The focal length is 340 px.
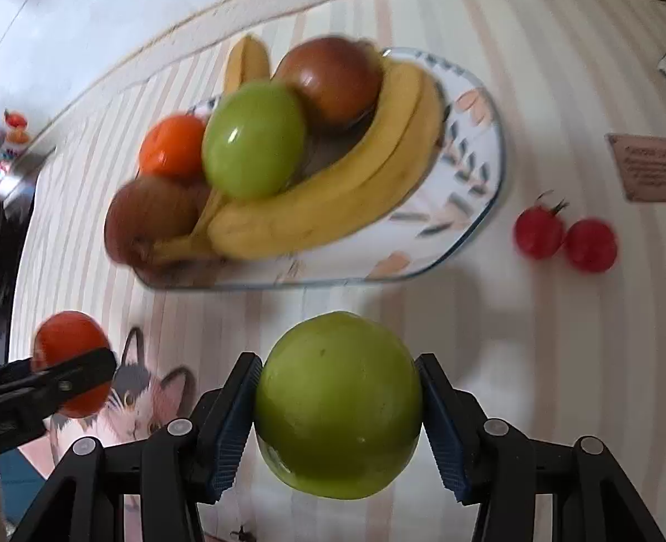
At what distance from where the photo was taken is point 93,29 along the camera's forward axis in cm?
27.1

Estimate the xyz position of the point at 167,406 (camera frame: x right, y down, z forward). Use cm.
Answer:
(-12.3, 10.0, 22.0)

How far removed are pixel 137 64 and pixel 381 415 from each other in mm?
487

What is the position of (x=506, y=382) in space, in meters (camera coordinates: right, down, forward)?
(0.087, 0.056, 0.150)

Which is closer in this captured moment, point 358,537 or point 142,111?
point 358,537

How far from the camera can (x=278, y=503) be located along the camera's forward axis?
6.78 inches

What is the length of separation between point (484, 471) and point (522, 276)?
12.3 cm

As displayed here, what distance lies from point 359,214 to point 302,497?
0.164 metres

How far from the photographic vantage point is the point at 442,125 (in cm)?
18.4

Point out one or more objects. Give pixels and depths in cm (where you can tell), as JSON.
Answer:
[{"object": "brown card", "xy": [655, 168]}, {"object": "oval patterned plate", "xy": [472, 207], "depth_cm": 15.5}, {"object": "green apple", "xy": [337, 405], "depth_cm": 8.6}]

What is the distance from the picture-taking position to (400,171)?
164mm

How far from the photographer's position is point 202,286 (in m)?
0.198

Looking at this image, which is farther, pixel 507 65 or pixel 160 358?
pixel 160 358

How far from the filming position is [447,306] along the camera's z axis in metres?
0.171

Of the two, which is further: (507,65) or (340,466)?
(507,65)

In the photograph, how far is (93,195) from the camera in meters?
0.338

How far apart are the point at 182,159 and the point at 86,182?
27.2cm

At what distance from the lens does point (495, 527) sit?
4.4 centimetres
